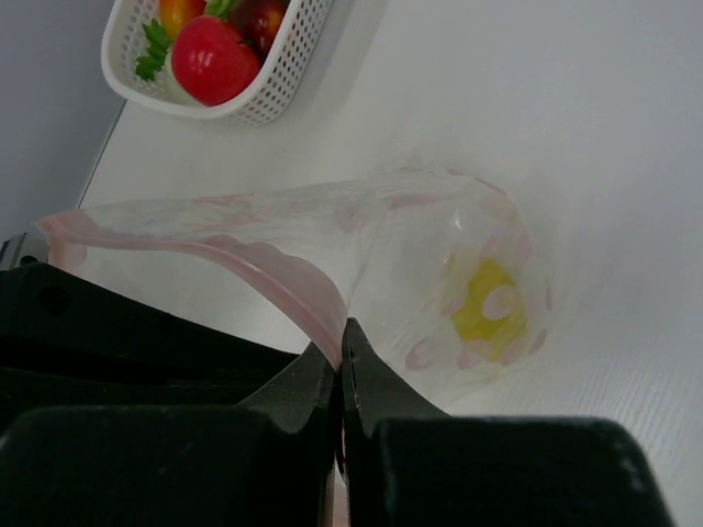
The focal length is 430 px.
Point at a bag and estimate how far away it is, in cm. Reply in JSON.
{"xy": [423, 255], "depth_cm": 41.9}
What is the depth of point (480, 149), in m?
0.41
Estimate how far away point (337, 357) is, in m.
0.11
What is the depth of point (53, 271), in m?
0.12
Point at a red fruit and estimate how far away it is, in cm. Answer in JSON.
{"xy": [213, 63], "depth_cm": 39.2}
